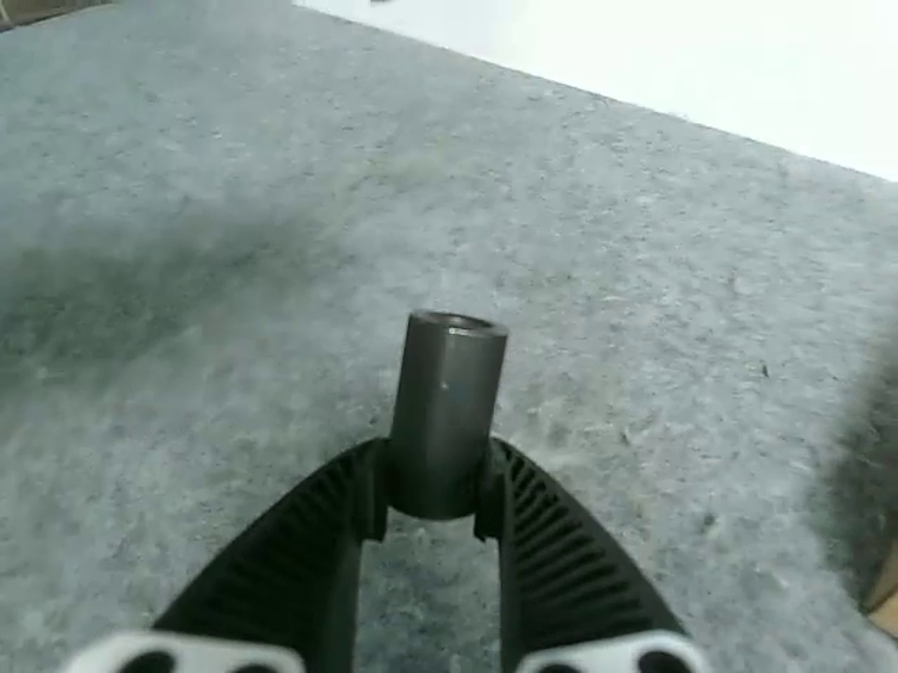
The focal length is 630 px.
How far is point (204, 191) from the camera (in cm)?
35.9
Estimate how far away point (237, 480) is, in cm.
22.1
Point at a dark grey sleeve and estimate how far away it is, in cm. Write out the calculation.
Pixel: (446, 407)
Endpoints: (394, 408), (490, 424)
Size in pixels = √((490 - 394)² + (424 - 408)²) = 97 px
Actual size ≈ 1.9 cm
Depth = focal length · actual size / size in pixels = 630 · 1.9 / 97 = 12.3 cm
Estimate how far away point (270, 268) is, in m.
0.308
